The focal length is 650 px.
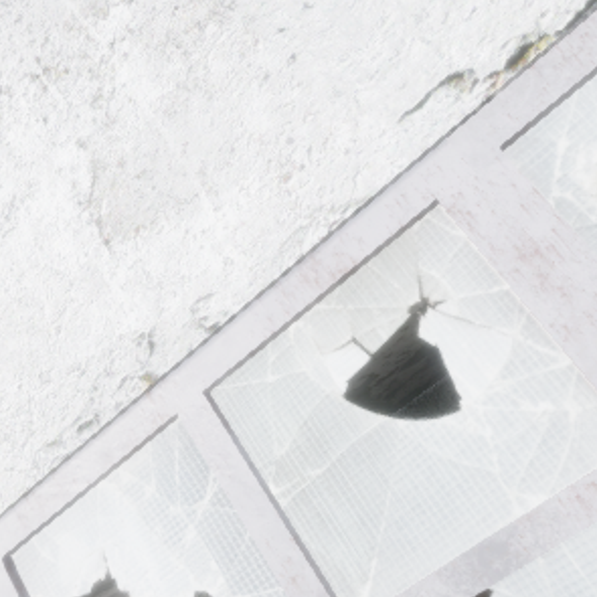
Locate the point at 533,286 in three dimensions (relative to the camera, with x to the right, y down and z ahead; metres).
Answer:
(0.78, -0.03, 2.21)

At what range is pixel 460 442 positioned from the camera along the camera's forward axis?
802cm

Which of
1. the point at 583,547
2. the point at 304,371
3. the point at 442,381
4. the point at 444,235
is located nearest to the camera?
the point at 583,547

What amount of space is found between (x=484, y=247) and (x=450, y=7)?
2.88ft

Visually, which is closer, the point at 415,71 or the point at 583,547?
the point at 415,71

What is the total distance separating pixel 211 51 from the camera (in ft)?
9.19

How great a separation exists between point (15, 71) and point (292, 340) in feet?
20.4

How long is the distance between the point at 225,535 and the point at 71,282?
2043 cm

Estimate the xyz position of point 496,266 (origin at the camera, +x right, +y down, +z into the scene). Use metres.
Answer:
(0.68, -0.10, 2.26)

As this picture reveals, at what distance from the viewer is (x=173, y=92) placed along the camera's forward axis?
2840 mm

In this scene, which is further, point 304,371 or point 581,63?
point 304,371

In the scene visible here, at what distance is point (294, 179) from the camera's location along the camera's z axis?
2.56m

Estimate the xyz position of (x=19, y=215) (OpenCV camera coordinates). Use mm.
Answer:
(-1312, -375, 3052)

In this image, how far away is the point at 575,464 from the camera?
721 inches

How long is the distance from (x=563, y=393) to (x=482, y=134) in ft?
59.6

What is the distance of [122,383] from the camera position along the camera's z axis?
2.69 m

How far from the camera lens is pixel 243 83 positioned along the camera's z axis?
2.72m

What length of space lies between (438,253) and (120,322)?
7512 millimetres

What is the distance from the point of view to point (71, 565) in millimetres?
12358

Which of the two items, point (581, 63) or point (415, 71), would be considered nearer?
point (581, 63)

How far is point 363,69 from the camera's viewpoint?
2.53m

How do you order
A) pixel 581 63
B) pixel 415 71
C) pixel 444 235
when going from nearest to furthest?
pixel 581 63 < pixel 415 71 < pixel 444 235

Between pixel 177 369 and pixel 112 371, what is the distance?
0.30m
